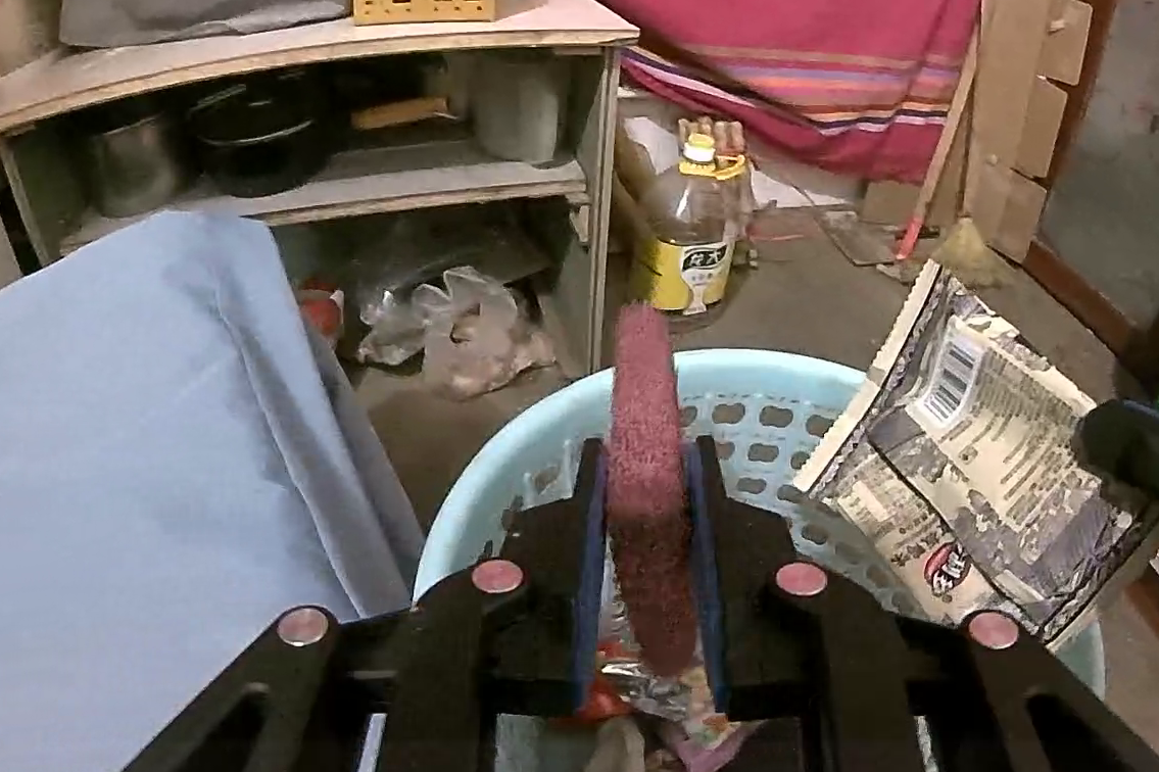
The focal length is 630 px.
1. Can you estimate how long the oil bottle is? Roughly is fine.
298 mm.
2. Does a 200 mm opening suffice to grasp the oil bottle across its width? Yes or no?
Yes.
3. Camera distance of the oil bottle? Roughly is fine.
1004 mm.
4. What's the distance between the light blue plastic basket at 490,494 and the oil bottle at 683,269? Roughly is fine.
814 mm.
